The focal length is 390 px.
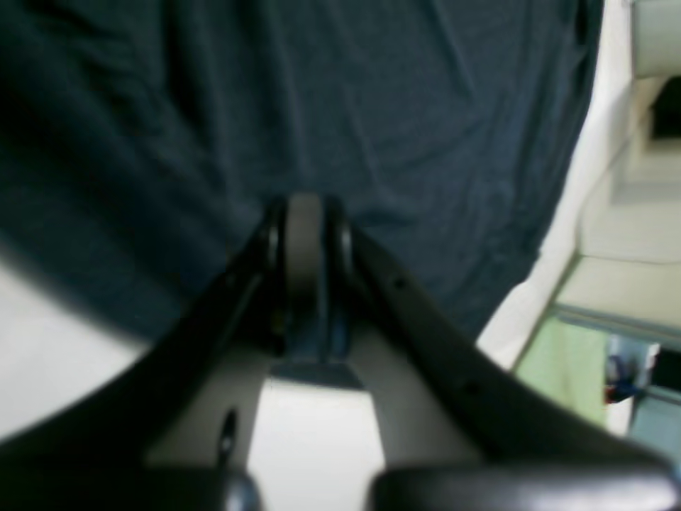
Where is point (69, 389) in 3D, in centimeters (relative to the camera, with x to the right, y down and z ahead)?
(-9.2, 4.5, 12.5)

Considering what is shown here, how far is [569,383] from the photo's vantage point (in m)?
0.574

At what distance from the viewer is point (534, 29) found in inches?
12.51

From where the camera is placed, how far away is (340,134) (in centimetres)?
19.4

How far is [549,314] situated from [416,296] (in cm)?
45.0

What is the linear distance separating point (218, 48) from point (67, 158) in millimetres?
67

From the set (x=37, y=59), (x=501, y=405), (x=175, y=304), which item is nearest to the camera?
(x=501, y=405)

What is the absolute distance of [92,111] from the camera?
11.7 centimetres

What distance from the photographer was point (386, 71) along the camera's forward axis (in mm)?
208

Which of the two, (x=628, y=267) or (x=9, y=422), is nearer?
(x=9, y=422)

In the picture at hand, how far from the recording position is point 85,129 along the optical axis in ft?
0.381

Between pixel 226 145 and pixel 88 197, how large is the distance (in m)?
0.054

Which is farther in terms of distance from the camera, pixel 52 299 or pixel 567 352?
pixel 567 352

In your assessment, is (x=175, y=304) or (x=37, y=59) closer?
(x=37, y=59)

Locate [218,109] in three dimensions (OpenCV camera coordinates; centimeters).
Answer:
(-4.7, -5.5, 14.5)

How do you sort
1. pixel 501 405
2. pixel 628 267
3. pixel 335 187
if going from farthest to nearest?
pixel 628 267 → pixel 335 187 → pixel 501 405

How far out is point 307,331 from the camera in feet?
0.315

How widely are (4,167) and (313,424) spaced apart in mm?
182

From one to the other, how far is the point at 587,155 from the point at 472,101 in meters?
0.294

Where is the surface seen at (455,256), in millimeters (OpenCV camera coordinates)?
(83, 1, 291)

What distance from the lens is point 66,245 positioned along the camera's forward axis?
11.8 centimetres

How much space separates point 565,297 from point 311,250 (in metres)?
0.451

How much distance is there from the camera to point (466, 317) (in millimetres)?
317
